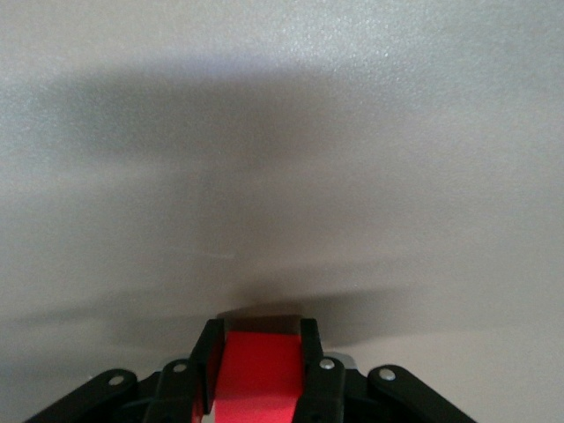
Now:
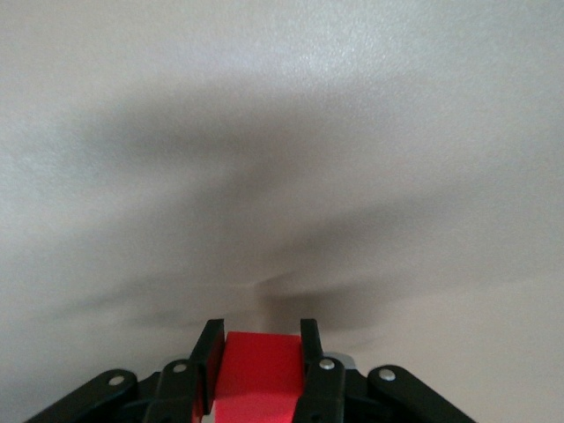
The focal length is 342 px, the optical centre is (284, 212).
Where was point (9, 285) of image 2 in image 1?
out of view
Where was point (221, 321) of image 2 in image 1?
on the gripper
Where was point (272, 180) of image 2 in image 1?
[275, 132]
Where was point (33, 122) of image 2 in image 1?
out of view
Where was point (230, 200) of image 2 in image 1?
[219, 149]
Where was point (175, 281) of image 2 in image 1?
[137, 239]
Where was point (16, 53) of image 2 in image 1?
out of view
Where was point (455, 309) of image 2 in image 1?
[455, 319]
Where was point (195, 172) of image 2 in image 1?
[181, 105]
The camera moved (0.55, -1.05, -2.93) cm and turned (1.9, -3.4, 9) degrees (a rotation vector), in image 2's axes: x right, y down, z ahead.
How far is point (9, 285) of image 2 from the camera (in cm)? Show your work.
Match in image 1: out of view, so can't triangulate
Depth ≈ 17.6 cm
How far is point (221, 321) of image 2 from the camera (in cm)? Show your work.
Match in image 1: it moves with the camera, so can't triangulate
Depth ≈ 15.7 cm
